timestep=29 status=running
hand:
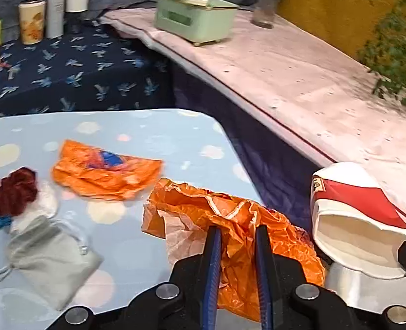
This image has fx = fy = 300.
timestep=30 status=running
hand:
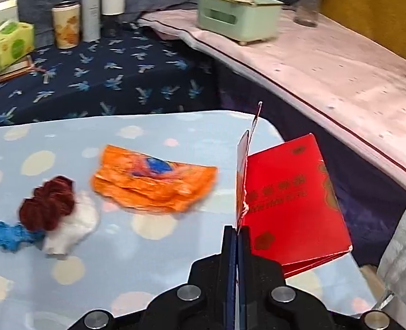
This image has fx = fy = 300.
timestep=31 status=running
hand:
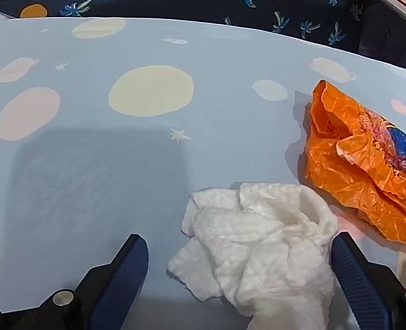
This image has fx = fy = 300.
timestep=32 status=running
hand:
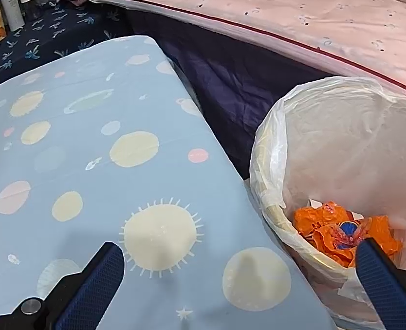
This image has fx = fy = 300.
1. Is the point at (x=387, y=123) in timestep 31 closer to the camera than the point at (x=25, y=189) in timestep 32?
Yes
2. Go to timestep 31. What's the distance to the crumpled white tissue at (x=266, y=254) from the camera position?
Around 106 mm
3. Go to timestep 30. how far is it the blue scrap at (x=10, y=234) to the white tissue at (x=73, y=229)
Around 75 mm
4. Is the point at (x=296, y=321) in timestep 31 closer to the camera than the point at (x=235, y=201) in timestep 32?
Yes
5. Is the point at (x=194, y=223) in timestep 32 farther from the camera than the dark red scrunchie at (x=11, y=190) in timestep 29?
No
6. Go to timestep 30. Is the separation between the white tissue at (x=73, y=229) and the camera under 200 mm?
No
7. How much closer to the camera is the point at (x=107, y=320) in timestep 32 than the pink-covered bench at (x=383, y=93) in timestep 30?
378 mm
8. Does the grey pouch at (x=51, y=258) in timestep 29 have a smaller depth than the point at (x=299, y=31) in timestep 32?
Yes
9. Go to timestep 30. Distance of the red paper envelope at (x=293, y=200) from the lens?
Around 140 mm
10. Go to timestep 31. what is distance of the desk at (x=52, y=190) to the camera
Around 133 mm
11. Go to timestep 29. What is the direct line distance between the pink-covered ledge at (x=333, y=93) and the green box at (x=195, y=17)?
Around 392 mm
